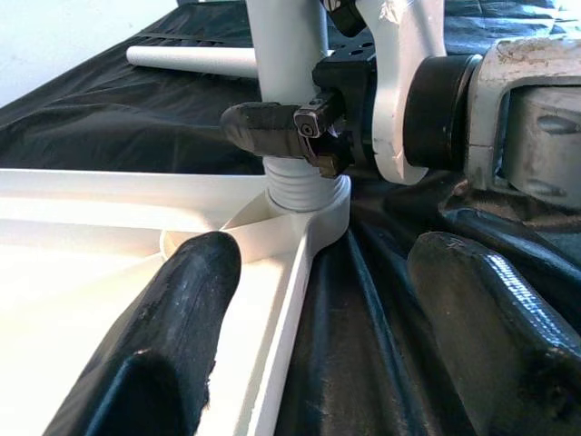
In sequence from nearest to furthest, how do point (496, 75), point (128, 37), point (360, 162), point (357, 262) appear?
point (496, 75), point (360, 162), point (357, 262), point (128, 37)

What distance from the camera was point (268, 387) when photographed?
5.31 inches

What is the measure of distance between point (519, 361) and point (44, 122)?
1.411 ft

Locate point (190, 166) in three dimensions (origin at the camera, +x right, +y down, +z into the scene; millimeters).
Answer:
(-78, -37, 282)

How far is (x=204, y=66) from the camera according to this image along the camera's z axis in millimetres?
399

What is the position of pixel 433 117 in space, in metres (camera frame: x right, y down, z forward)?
(0.049, -0.034, 0.129)

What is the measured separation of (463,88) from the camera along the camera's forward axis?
0.410 feet

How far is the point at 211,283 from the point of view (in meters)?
0.078

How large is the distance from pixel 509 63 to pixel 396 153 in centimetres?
4.5

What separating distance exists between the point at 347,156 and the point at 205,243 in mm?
91

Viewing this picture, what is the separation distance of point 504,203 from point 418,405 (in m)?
0.132

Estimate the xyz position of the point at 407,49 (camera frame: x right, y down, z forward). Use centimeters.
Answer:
(4.0, -5.8, 12.8)

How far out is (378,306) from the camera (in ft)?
0.615

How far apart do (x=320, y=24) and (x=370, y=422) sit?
169 mm

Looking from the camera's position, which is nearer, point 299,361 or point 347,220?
point 299,361

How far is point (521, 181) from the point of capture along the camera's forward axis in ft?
0.400

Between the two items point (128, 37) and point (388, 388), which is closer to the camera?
point (388, 388)

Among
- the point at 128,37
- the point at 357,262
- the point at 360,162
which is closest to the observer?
the point at 360,162

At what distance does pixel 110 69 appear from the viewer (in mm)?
466

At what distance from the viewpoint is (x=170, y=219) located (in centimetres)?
23.8

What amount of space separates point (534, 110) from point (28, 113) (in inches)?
17.69

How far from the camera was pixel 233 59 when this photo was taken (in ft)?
1.237

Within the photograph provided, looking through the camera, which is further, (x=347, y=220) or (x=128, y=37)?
(x=128, y=37)
